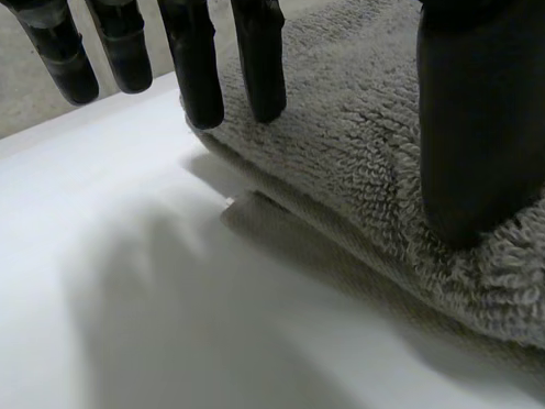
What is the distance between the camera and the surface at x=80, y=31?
From the viewpoint of this photo, the surface at x=80, y=31 is 591 mm away.
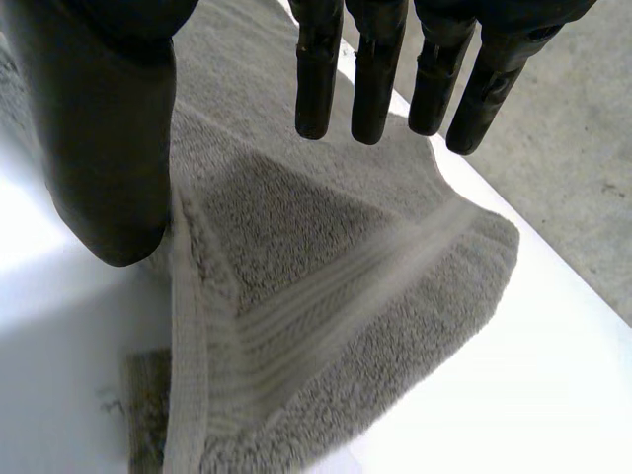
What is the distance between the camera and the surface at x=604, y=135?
From the viewpoint of this photo, the surface at x=604, y=135 is 514 mm away.
